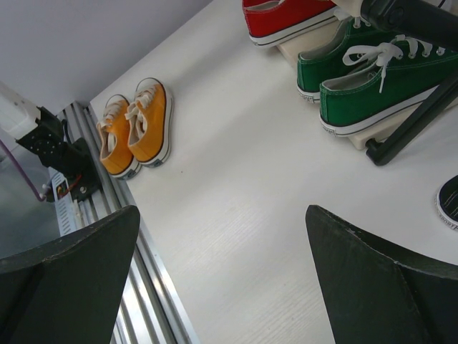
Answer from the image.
Q1. If someone who confuses left with right were asked to point at the object on the left here, which would they point at, the black shoe at (447, 195) or the orange shoe at (148, 115)?
[1] the black shoe [2] the orange shoe
A1. [1] the black shoe

Q2. Switching sharp focus from the black shoe at (447, 195) to the orange shoe at (148, 115), should the focus distance move farther or nearer?
[1] nearer [2] farther
A2. [2] farther

Q3. Suppose the black shoe at (447, 195) stays put and the orange shoe at (148, 115) gets nudged toward it. Seen from the camera, does the orange shoe at (148, 115) slide left or right?
[1] right [2] left
A3. [1] right

